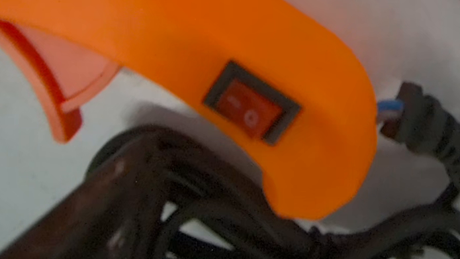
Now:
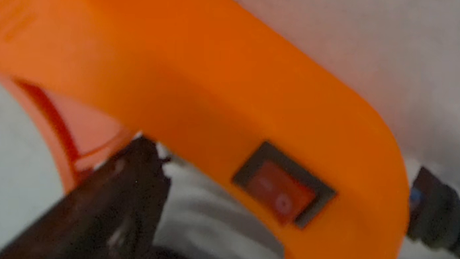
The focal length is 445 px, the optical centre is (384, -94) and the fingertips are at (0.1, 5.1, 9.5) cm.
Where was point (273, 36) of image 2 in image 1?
out of view
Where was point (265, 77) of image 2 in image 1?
[229, 3]
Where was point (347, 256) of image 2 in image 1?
[317, 169]
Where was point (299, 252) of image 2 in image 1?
[271, 167]
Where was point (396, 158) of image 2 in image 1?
[360, 77]
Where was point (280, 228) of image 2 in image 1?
[250, 143]
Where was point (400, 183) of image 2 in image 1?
[366, 99]
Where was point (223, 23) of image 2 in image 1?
out of view
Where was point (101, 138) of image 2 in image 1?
[84, 80]
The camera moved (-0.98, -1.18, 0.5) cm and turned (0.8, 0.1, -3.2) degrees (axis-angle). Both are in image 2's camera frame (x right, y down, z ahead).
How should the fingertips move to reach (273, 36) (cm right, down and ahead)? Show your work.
Match in image 1: out of view, so can't triangulate
Estimated depth ~ 8.4 cm
Right of the camera = (x - centre x) * depth / focal length = (273 - 384) * 8.4 / 445 = -2.1 cm
Down from the camera = (y - centre y) * depth / focal length = (36 - (-94)) * 8.4 / 445 = 2.5 cm
Offset = (right, down, depth) - fingertips = (-2.1, 2.5, 8.4) - (0.1, 5.1, 9.5) = (-2.2, -2.6, -1.1) cm
Would the fingertips close on that exact spot? no
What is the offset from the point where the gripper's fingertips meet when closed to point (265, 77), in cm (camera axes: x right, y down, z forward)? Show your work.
Match in image 1: (229, 3)
Lens distortion: small
With the camera's turn undone = (229, 3) rotated by (-0.8, -0.1, 3.2) degrees = (222, 1)
Parallax in y = 1 - 77 = -76 px
Pixels from centre = 1 - (-94) = 95 px
Depth = (focal length * move down - pixels from centre * move ahead) / parallax = (445 * (-1.18) - 95 * 0.5) / (-76) = (-525.1 - 47.5) / (-76) = -572.6 / (-76) = 7.5 cm
Right of the camera ~ -2.0 cm
Down from the camera ~ 2.7 cm
Offset = (right, down, depth) - fingertips = (-2.0, 2.7, 7.5) - (0.1, 5.1, 9.5) = (-2.1, -2.4, -2.0) cm
Would the fingertips close on that exact spot? no
